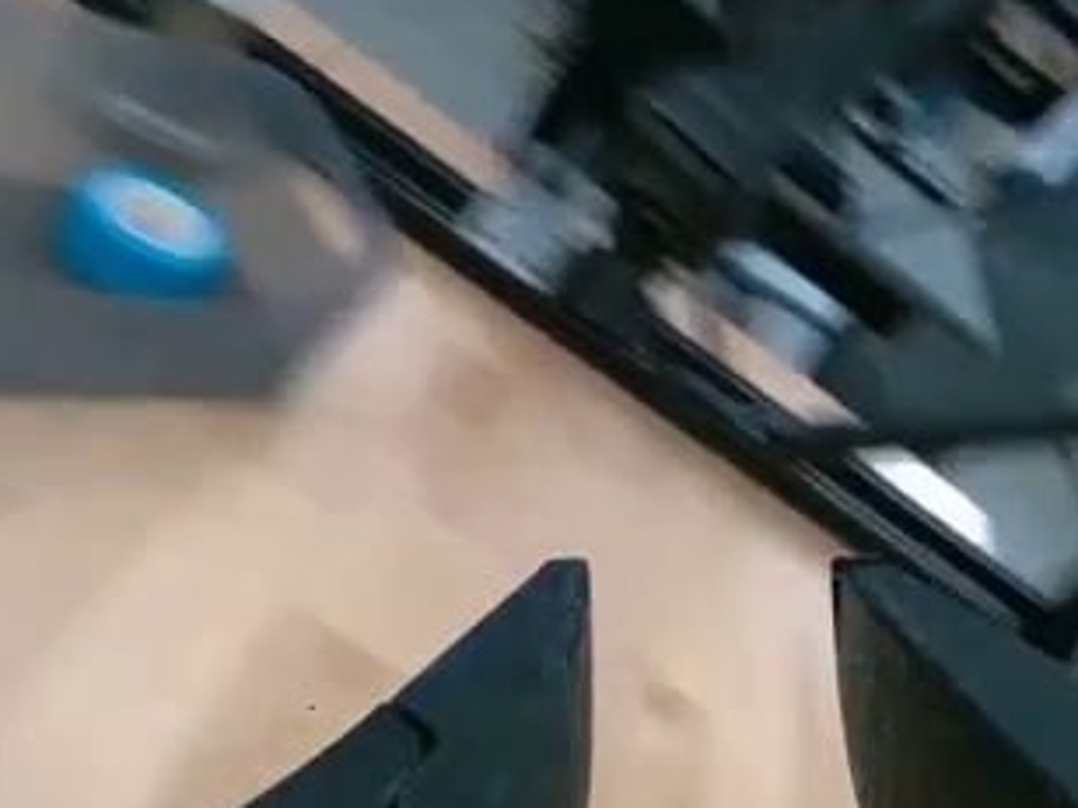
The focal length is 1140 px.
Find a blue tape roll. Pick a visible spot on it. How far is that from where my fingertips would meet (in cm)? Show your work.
Where the fingertips would meet: pixel (709, 597), depth ≈ 11.0 cm
Blue tape roll: pixel (141, 229), depth ≈ 46.2 cm
Ahead = object depth - fingertip depth = 46.2 - 11.0 = 35.2 cm
Right of the fingertips ≈ -19.9 cm
Down from the fingertips ≈ -8.9 cm
Total distance = sqrt(ahead^2 + right^2 + down^2) = sqrt(35.2^2 + (-19.9)^2 + (-8.9)^2) = 41.4 cm
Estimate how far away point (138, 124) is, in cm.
53.2
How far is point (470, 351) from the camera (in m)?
0.596
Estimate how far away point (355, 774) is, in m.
0.065
